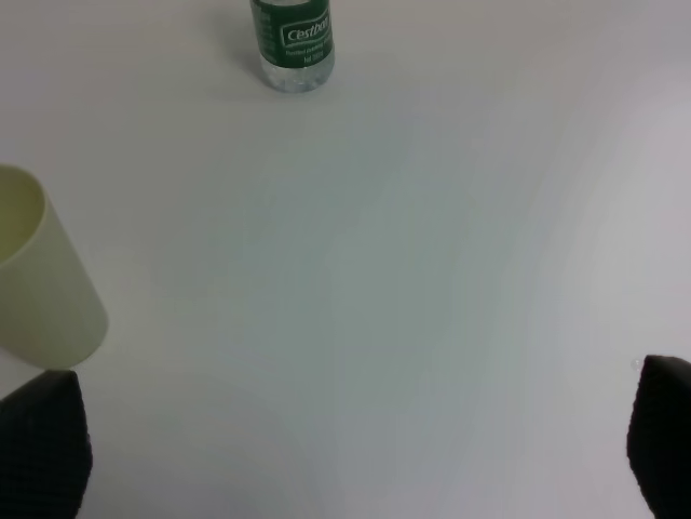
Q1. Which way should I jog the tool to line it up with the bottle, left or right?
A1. Confirmed: left.

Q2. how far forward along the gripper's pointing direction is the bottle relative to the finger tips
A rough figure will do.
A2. Around 16 inches forward.

